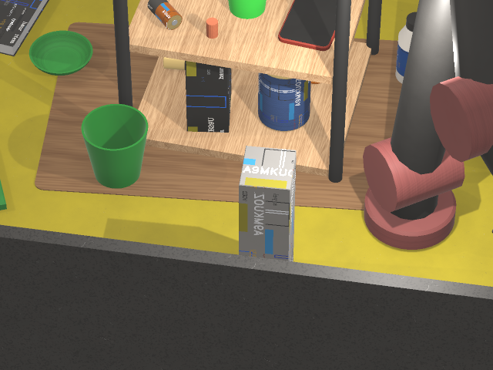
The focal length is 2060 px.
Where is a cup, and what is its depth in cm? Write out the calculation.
Pixel: (115, 143)
Endpoints: (105, 186), (118, 104)
Size in the image = sqrt((118 - 105)**2 + (186 - 104)**2) = 83 px
Physical size ~ 11.6 cm
Depth = focal length * physical size / size in the image = 2060 * 11.6 / 83 = 287.9 cm
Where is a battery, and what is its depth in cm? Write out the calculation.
Pixel: (166, 13)
Endpoints: (158, 18), (171, 6)
Size in the image = sqrt((171 - 158)**2 + (18 - 6)**2) = 18 px
Physical size ~ 2.5 cm
Depth = focal length * physical size / size in the image = 2060 * 2.5 / 18 = 286.1 cm
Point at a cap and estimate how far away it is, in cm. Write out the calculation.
Pixel: (212, 28)
Endpoints: (212, 18), (212, 38)
Size in the image = 38 - 18 = 20 px
Physical size ~ 2.8 cm
Depth = focal length * physical size / size in the image = 2060 * 2.8 / 20 = 288.4 cm
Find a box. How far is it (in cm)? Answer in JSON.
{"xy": [267, 203], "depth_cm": 260.5}
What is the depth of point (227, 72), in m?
2.847
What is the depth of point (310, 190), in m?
2.870
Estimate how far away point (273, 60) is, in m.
2.776
